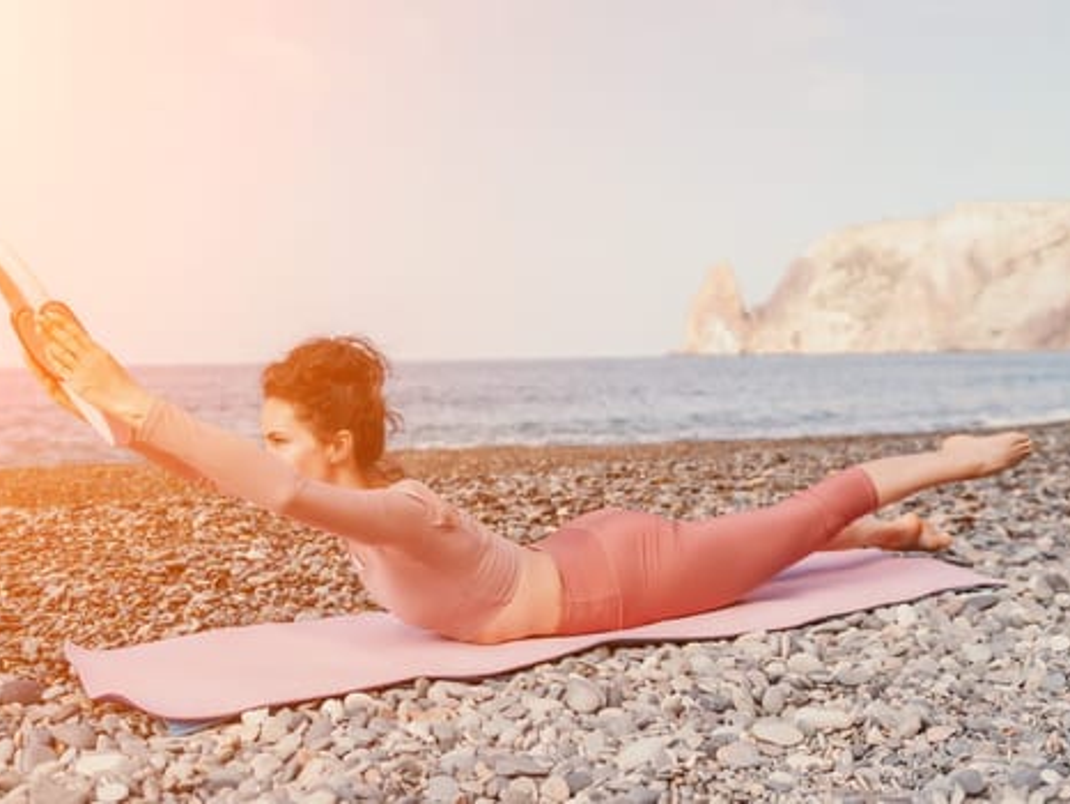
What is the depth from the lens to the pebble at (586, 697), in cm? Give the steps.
Edges: (562, 695), (606, 695)
Physical size across the view ≈ 14.5 cm
Size in the image = 606 − 562 = 44 px
Focal length ≈ 1310 px
Depth = focal length × physical size ÷ size in the image = 1310 × 14.5 ÷ 44 = 431.7 cm
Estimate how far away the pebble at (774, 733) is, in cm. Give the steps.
Edges: (752, 725), (803, 738)
Physical size across the view ≈ 16.4 cm
Size in the image = √((803 − 752)² + (738 − 725)²) = 53 px
Depth = focal length × physical size ÷ size in the image = 1310 × 16.4 ÷ 53 = 405.4 cm
